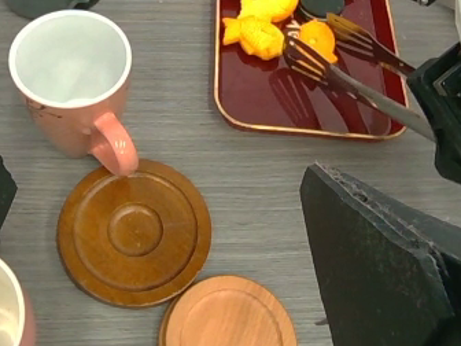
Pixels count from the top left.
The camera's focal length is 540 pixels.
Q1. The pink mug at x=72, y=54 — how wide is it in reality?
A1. 6.7 centimeters.

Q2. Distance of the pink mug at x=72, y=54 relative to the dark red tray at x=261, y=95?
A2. 17.1 centimeters.

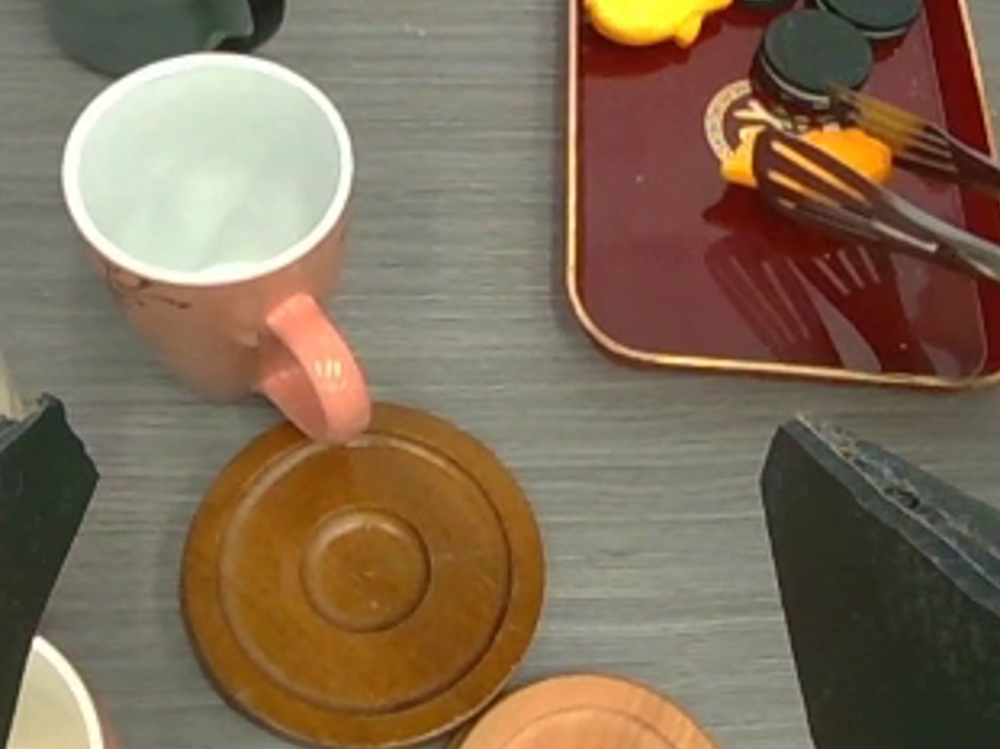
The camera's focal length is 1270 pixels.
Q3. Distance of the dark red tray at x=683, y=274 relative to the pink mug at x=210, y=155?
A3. 17.9 centimeters.

